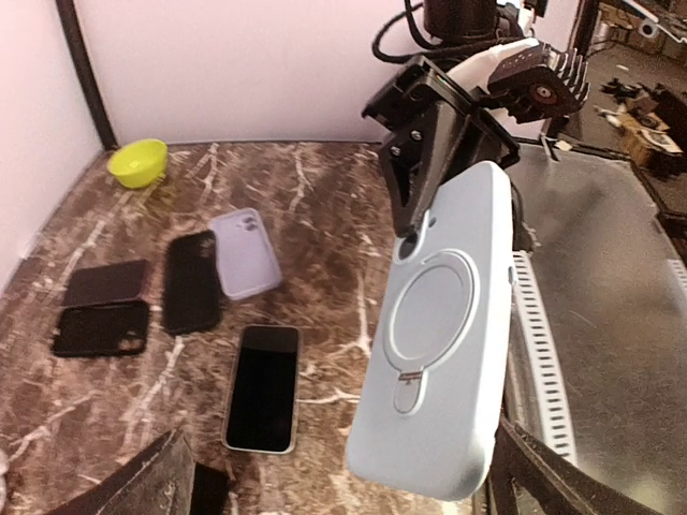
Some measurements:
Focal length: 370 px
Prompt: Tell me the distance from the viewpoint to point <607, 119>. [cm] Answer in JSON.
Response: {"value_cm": 260.1}

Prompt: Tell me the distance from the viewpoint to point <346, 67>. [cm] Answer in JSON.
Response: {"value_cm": 63.7}

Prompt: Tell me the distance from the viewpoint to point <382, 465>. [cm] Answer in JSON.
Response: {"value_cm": 12.6}

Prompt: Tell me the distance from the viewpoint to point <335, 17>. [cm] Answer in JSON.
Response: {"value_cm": 56.3}

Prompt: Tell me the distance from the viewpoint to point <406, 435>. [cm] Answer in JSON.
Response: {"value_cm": 12.4}

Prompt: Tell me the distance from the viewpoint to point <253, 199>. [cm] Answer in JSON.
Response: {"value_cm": 57.4}

